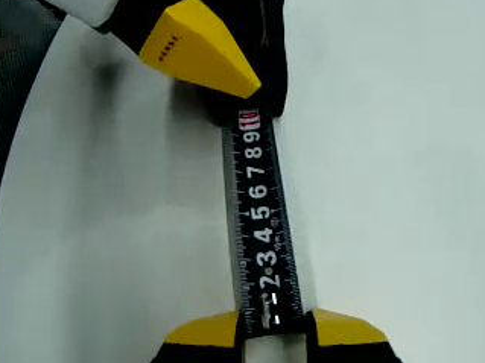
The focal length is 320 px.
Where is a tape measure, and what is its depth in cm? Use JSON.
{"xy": [263, 263], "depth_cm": 12.4}
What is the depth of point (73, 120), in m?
0.184
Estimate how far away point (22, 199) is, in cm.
15.7
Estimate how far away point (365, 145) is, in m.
0.165
